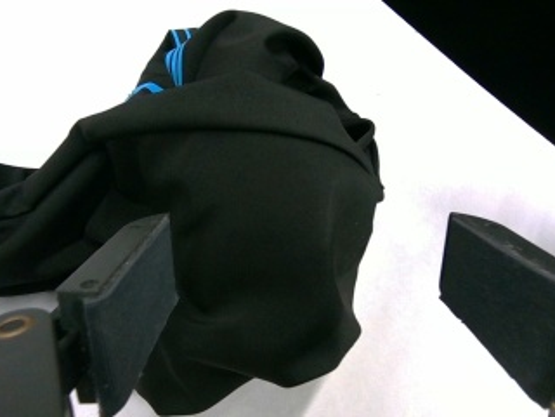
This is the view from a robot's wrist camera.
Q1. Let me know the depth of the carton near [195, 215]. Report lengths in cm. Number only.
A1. not found

Q2. So how far away from us is pixel [44, 124] in this picture? Report lengths in cm. Number only.
A2. 20.0

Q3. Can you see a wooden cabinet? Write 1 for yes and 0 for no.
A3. 0

Q4. Locate the cloth with one point.
A4. [259, 226]

